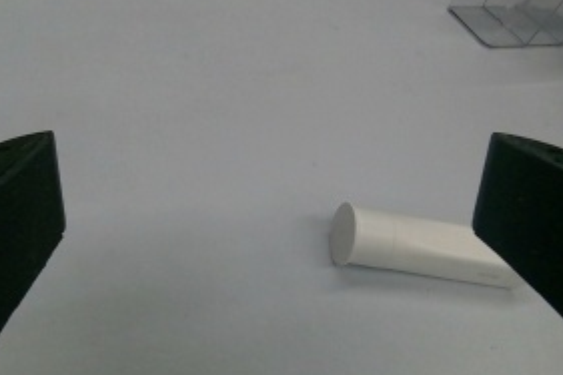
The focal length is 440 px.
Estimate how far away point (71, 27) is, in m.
0.27
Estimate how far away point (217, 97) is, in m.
0.26
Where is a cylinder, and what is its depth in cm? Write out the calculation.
Position in the image: (417, 243)
Opposite edges: (422, 275), (430, 219)
Size in the image = √((430 - 422)² + (275 - 219)²) = 57 px
Physical size ≈ 2.5 cm
Depth = focal length · physical size / size in the image = 440 · 2.5 / 57 = 19.3 cm
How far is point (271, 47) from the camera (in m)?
0.30
